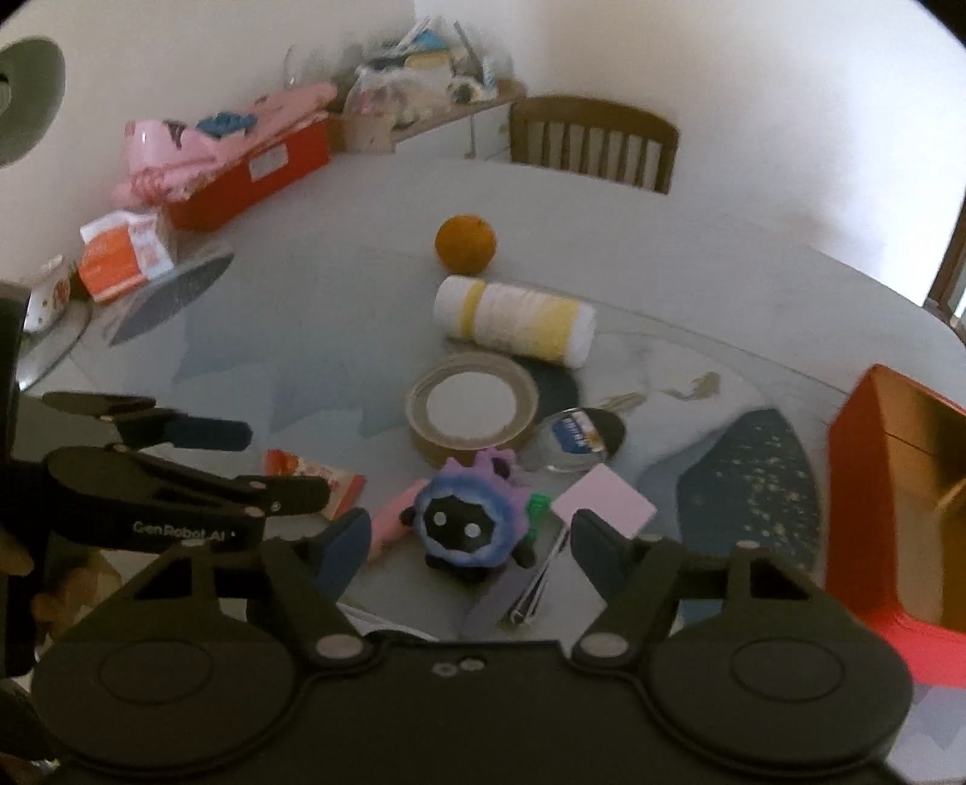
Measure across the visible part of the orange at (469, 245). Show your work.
True size ~ 5.3 cm
Edges: (435, 245), (496, 245)
Size in pixels = 496 - 435 = 61 px
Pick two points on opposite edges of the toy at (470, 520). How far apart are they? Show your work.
True size ~ 5.7 cm
Edges: (452, 458), (486, 576)
Size in pixels = sqrt((486 - 452)**2 + (576 - 458)**2) = 123 px
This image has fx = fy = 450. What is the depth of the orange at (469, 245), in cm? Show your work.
Distance from the camera = focal length * true size / size in pixels = 450 * 5.3 / 61 = 39.1 cm
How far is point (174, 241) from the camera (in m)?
0.50
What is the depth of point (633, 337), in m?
0.32
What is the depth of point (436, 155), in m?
0.81
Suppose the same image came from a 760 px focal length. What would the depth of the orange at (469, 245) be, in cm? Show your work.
Distance from the camera = focal length * true size / size in pixels = 760 * 5.3 / 61 = 66.0 cm
